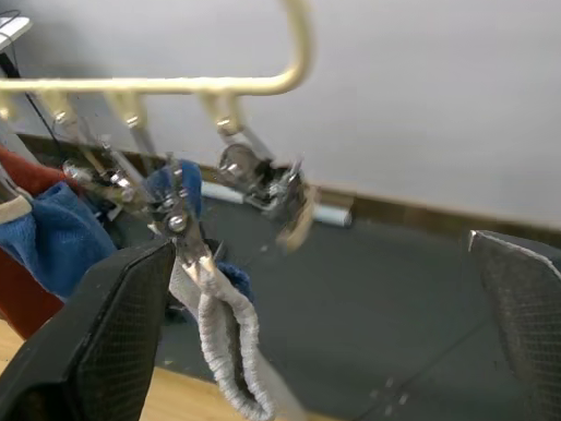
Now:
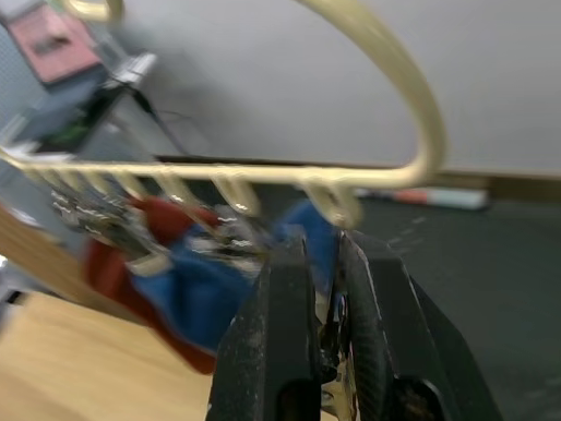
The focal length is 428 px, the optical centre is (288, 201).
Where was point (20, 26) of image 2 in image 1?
out of view
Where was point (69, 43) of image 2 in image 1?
out of view
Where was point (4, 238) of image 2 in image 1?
out of view
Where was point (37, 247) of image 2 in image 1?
out of view
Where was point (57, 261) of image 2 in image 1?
out of view
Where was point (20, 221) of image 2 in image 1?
out of view
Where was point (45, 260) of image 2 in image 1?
out of view
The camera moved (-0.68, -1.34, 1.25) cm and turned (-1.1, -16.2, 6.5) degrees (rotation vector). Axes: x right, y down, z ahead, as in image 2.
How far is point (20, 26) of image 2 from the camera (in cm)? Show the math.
Same point in image 1: out of view, so can't triangulate
Depth by eye ≈ 122.6 cm
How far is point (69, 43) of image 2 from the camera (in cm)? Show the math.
Same point in image 1: out of view, so can't triangulate
Depth by eye ≈ 118.9 cm
